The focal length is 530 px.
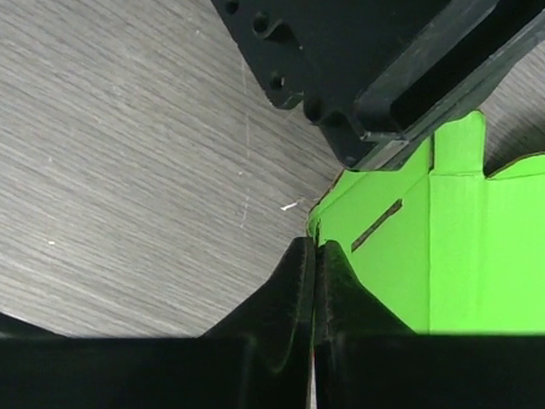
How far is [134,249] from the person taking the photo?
0.231m

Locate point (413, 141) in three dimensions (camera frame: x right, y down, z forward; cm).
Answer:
(2.8, -1.2, 10.1)

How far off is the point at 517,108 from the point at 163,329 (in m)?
0.186

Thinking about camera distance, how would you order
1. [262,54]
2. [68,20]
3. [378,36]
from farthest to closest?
[68,20] → [262,54] → [378,36]

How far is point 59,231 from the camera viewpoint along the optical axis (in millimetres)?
224

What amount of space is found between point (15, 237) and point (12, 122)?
0.171 feet

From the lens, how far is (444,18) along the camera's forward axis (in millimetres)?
72

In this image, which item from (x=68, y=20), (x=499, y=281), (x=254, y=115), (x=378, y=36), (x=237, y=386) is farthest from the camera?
(x=499, y=281)

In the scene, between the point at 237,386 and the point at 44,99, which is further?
the point at 44,99

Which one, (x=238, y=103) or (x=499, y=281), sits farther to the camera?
(x=499, y=281)

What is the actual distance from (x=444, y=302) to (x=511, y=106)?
0.099m

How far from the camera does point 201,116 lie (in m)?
0.199

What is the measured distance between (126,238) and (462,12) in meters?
0.183

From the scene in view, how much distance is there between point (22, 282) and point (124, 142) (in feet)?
0.275

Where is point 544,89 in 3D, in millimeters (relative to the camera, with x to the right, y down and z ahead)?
(108, -46, 199)

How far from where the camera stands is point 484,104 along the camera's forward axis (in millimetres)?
201

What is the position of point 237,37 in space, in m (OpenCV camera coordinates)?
(-0.007, -0.033, 0.106)

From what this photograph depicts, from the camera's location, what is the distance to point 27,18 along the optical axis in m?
0.178

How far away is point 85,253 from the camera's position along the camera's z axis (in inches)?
9.09

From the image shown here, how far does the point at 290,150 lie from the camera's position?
0.208 meters

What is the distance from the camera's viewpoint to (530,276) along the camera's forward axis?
0.243 meters

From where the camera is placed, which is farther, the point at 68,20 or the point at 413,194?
the point at 413,194

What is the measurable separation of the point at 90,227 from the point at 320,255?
12.7cm
